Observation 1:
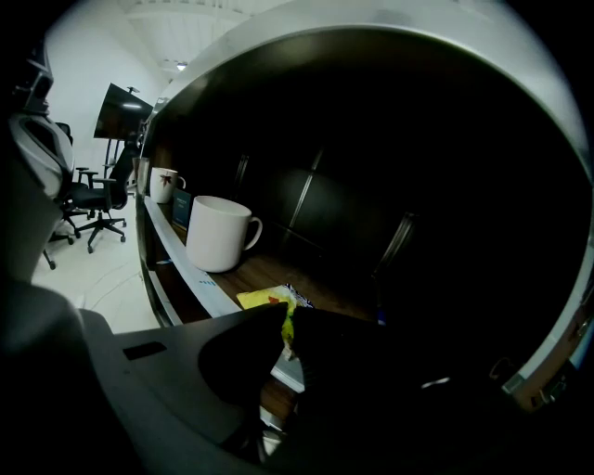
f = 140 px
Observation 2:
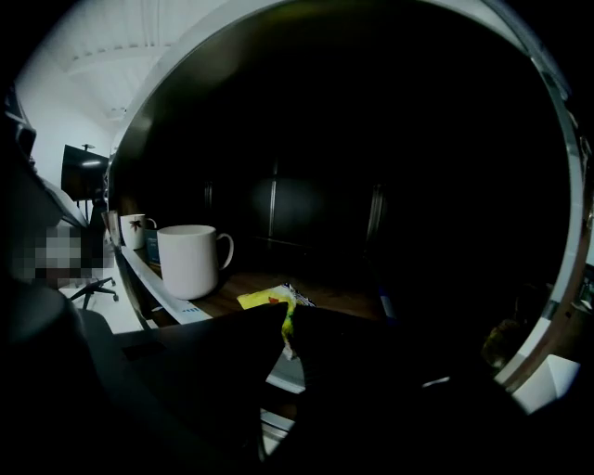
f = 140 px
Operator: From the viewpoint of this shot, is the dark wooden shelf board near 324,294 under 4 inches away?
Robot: No
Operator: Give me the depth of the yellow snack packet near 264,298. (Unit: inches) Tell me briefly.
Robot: Somewhere near 5.2 inches.
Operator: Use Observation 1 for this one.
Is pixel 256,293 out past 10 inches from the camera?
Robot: No
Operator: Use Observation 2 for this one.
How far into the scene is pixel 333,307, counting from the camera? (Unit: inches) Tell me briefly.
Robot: That's 7.3 inches.
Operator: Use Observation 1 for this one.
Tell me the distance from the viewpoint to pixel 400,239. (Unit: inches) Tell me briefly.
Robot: 14.9 inches.
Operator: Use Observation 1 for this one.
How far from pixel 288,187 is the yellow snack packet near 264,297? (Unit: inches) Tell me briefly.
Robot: About 19.2 inches apart.
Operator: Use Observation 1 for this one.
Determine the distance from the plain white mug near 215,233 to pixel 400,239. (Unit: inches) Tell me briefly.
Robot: Around 19.0 inches, point to point.
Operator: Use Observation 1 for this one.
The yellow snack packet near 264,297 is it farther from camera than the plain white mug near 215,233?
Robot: No
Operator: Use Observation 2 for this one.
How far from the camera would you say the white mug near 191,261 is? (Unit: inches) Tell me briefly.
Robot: Roughly 5.9 inches.
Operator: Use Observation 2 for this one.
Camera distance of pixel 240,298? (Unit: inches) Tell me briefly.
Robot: Maybe 5.5 inches.
